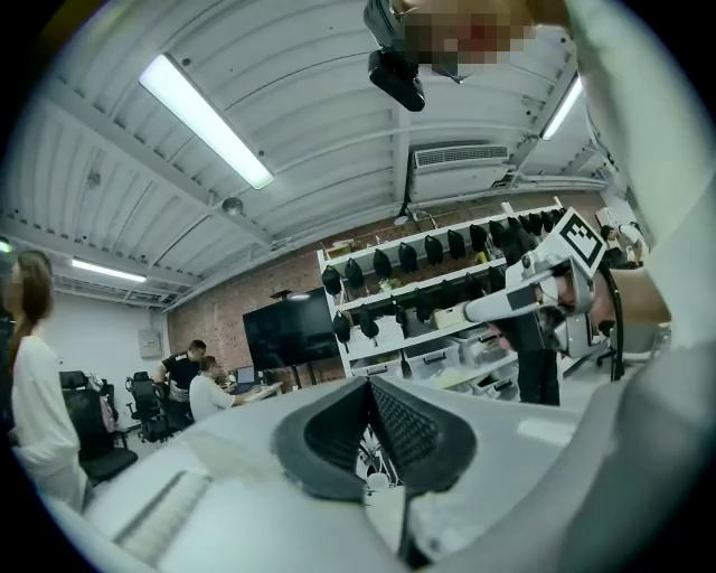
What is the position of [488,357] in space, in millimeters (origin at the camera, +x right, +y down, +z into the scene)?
(1019, 542, 1120)

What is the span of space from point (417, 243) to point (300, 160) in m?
1.249

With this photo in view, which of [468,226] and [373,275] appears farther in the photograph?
[373,275]

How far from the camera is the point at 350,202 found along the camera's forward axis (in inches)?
83.49

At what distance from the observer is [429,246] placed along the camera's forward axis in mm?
1291

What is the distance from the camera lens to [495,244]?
1263 millimetres

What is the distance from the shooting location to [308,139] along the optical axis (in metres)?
1.146

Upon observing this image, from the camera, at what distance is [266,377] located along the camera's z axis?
1.898 metres

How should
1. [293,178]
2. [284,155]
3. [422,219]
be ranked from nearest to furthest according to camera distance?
[284,155]
[293,178]
[422,219]

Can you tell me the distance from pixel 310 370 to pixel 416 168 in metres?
2.398

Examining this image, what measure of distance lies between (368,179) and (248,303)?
2.379 meters

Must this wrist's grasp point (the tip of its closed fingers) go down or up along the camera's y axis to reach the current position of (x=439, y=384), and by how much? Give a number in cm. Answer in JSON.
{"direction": "down", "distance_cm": 69.0}

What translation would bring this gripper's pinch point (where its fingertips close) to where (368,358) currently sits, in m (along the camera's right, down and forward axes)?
(0.061, 0.611, 1.459)

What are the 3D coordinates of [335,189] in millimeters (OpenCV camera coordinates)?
(-320, -1218, 1852)

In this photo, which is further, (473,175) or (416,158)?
(473,175)

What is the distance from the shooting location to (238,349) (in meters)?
2.161

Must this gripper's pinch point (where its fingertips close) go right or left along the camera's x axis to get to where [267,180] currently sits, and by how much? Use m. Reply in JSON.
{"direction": "left", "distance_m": 0.738}

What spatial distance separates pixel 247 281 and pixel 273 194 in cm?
140.0

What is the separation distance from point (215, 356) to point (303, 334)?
2.098 metres

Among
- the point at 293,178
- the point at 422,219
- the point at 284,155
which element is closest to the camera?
the point at 284,155

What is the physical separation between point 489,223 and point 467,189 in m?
0.941

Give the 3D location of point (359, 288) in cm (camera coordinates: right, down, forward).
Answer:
(-1.6, -1.7, 141.7)

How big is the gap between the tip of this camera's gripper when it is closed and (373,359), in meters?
1.531

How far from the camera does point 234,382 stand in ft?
6.267

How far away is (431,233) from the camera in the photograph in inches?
53.16

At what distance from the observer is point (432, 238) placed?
1.310m
